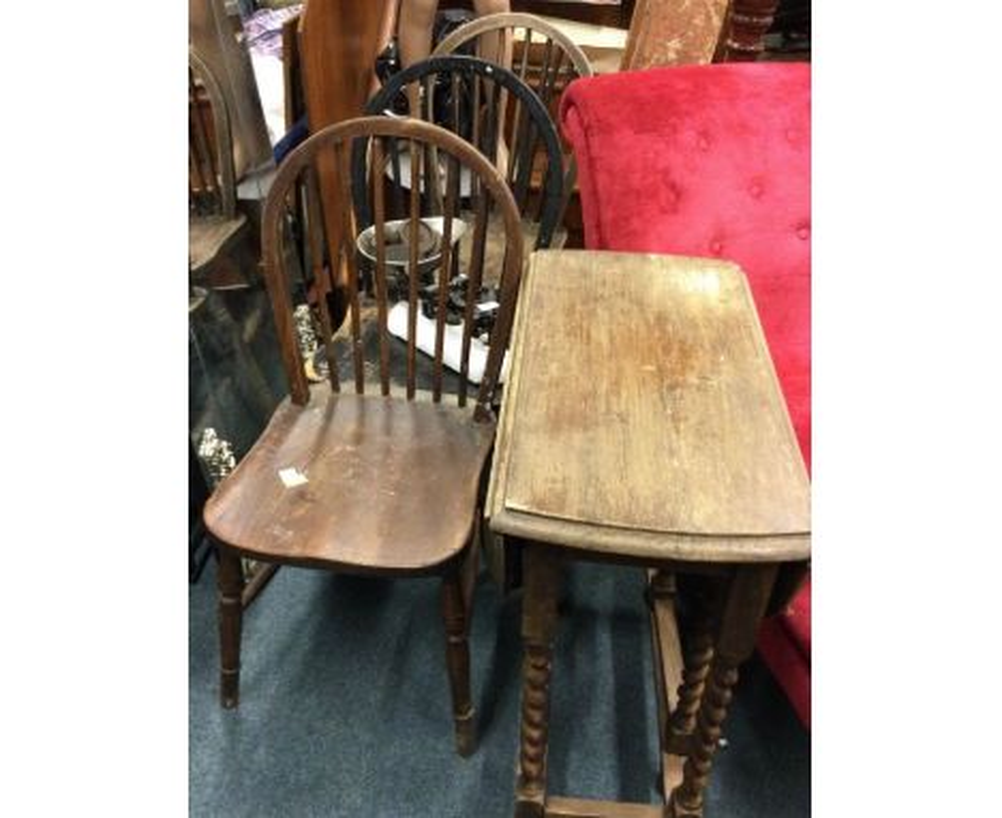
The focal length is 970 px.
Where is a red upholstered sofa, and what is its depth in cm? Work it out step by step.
Position in the image: (716, 204)
Endpoints: (671, 69), (806, 724)
Size in pixels = √((806 − 671)² + (724 − 69)²) = 669 px
Real size ≈ 112.5 cm
Depth = focal length × real size / size in pixels = 970 × 112.5 / 669 = 163.1 cm
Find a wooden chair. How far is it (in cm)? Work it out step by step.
Position in the image: (356, 435)
Endpoints: (232, 705), (407, 118)
Size in pixels = √((407 − 232)² + (705 − 118)²) = 613 px
Real size ≈ 87.4 cm
Depth = focal length × real size / size in pixels = 970 × 87.4 / 613 = 138.3 cm
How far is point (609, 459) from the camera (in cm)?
104.9
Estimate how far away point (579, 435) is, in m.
1.073
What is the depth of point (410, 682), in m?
1.570
